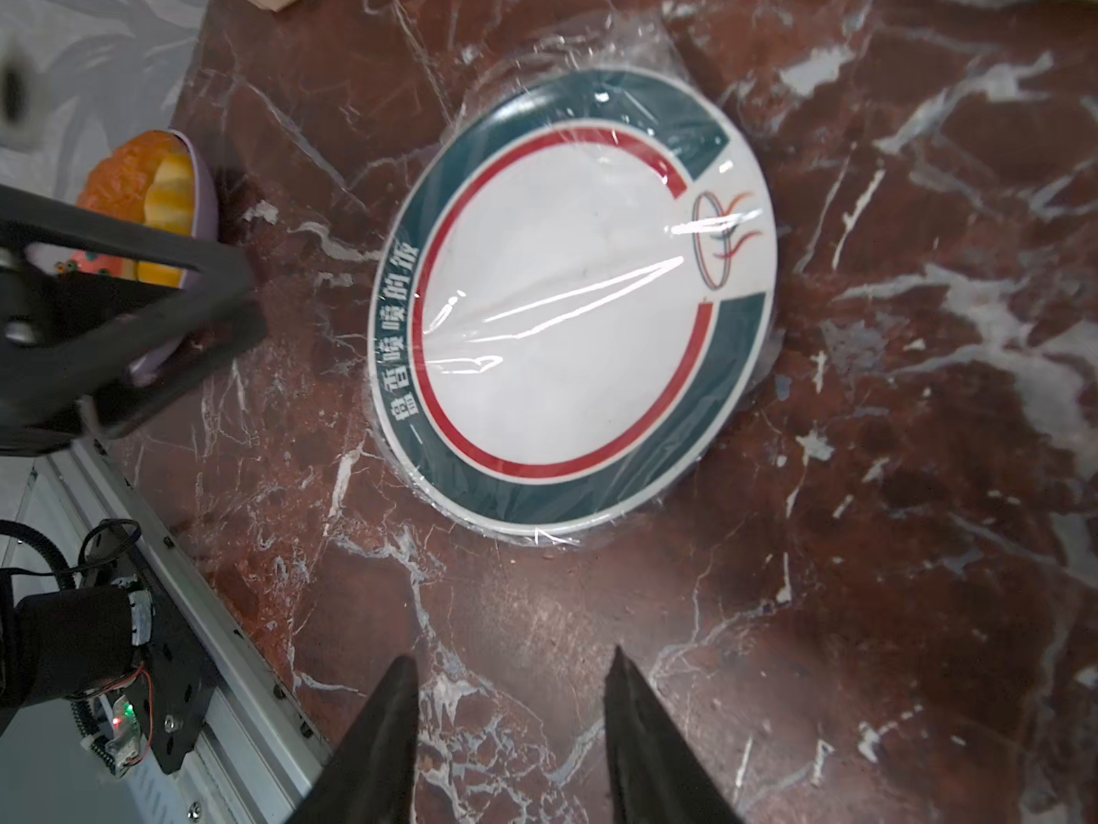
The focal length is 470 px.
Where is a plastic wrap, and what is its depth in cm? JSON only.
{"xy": [572, 306], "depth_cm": 20.3}
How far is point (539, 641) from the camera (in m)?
0.195
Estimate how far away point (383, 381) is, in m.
0.238
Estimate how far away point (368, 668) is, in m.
0.238
